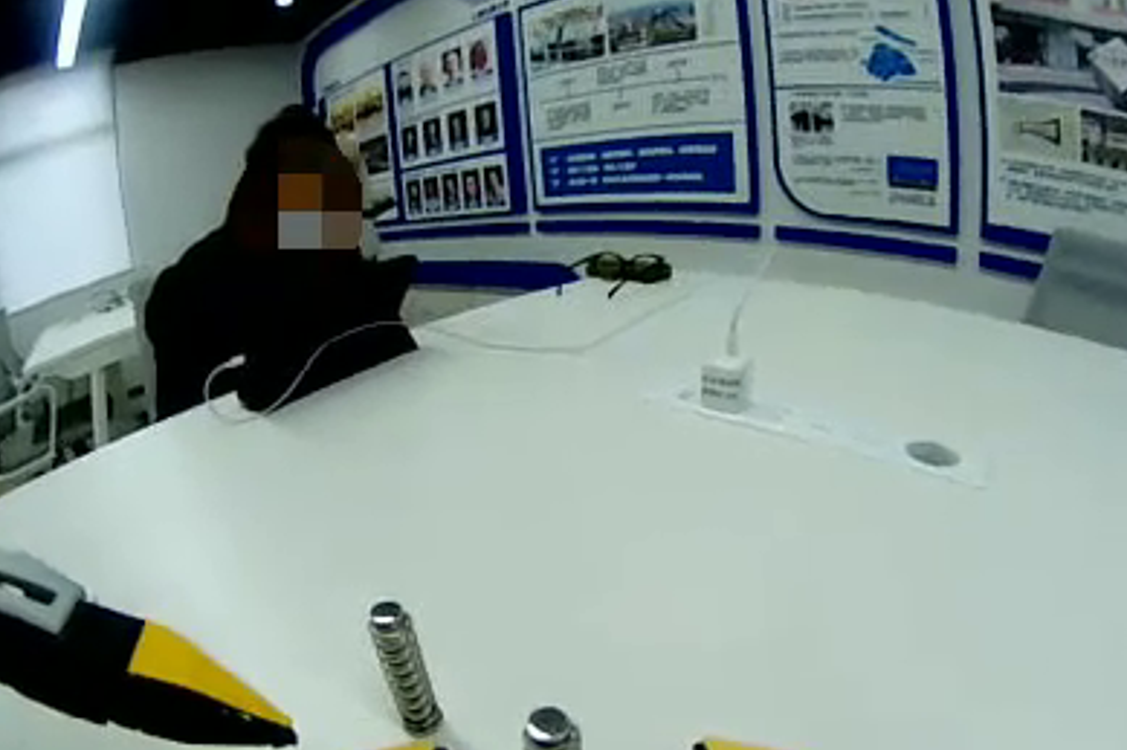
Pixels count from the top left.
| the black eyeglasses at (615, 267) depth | 104.1 centimeters |
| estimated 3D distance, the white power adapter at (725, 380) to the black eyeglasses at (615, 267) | 64.6 centimeters |
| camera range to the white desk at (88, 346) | 142.4 centimeters |
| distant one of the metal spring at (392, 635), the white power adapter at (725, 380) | the white power adapter |
